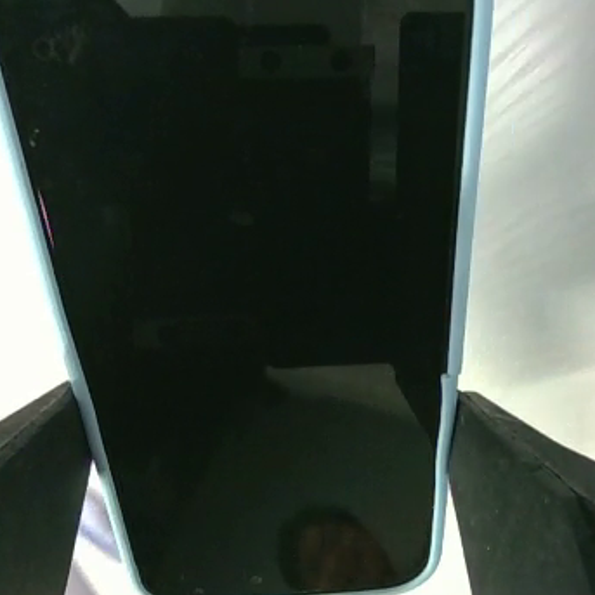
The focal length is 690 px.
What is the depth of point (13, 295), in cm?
50.2
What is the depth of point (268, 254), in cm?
11.6
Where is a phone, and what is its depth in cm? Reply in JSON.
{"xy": [241, 91], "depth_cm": 10.3}
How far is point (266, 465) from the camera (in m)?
0.140
